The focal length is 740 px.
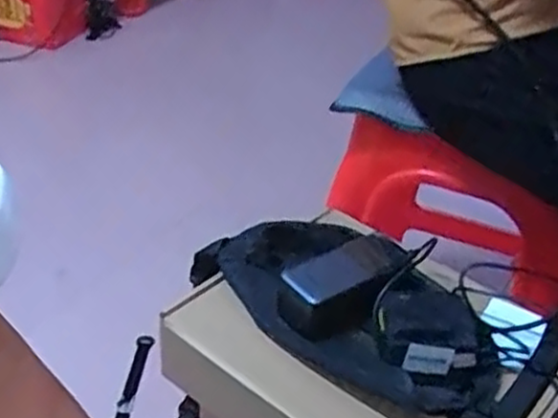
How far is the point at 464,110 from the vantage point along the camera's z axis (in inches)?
31.68

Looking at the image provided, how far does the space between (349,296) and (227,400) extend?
0.147 meters

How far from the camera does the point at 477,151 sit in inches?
32.17

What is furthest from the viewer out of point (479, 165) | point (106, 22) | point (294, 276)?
point (106, 22)

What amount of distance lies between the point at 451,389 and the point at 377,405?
0.064 meters

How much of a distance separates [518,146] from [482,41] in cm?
12.1

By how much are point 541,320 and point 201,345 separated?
0.322m

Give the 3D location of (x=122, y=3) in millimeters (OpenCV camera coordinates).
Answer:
(-510, -668, 2416)

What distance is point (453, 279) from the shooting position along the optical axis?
785 mm

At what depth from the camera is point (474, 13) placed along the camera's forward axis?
0.740m

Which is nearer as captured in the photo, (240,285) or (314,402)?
(314,402)

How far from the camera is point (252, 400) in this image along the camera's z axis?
2.125ft

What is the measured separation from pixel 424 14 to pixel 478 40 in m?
0.081

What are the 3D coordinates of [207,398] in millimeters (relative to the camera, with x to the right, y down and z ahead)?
(-67, 178, 702)

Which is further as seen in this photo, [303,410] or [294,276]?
[294,276]

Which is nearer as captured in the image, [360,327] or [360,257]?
[360,327]

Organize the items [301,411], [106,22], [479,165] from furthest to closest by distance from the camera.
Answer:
[106,22]
[479,165]
[301,411]

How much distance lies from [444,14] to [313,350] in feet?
1.221

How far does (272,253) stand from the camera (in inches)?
28.73

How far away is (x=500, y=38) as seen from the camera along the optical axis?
70.5cm

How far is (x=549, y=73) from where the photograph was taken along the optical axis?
69.6cm

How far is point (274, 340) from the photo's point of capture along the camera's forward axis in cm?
69.8

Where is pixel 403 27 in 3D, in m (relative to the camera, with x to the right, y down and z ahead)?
(0.139, -0.202, 0.827)
